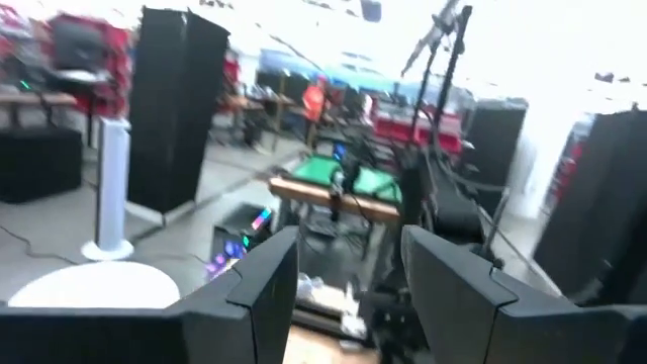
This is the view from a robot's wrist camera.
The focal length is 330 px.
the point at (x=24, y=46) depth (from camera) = 12.6 feet.
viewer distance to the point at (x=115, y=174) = 7.0 feet.
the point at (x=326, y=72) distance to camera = 18.1 feet.
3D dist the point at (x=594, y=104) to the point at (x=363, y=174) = 13.4 feet.
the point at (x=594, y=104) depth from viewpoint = 14.2 feet.
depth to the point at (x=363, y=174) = 7.4 feet.
